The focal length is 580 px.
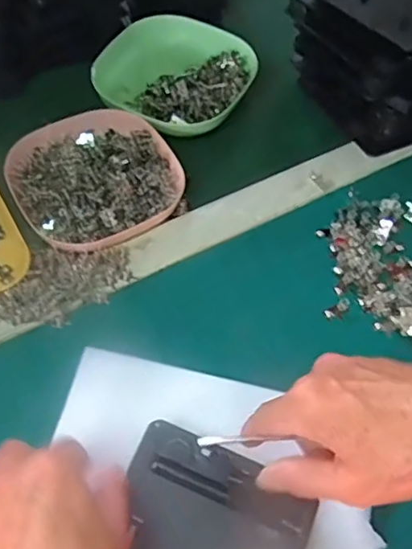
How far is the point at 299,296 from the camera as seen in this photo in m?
0.457

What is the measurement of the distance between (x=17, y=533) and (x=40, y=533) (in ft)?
0.035

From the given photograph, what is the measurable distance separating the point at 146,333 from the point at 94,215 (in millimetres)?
107

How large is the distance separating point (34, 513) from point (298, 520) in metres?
0.165

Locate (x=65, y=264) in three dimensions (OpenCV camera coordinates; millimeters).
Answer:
(-109, -7, 445)

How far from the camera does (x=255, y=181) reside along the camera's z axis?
0.525 metres

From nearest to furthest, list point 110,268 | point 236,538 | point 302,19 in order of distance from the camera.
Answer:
point 236,538, point 110,268, point 302,19

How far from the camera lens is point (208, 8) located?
0.650m

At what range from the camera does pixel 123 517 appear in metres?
0.284

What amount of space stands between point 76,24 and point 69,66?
0.040 m

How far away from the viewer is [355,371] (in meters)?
0.292

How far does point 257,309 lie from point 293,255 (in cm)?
5.8

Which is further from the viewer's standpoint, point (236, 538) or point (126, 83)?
point (126, 83)

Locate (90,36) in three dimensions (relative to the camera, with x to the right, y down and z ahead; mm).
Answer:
(-113, -233, 567)

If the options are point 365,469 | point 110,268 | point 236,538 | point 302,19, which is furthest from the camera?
point 302,19

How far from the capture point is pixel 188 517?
34.3 cm

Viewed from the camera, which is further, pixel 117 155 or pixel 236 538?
pixel 117 155

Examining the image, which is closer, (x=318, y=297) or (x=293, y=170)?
(x=318, y=297)

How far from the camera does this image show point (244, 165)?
0.534 meters

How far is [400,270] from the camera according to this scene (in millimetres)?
471

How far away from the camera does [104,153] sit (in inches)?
19.36

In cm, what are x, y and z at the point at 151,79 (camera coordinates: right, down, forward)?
(-5.4, -19.3, 57.8)

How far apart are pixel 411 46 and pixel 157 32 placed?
0.262 m
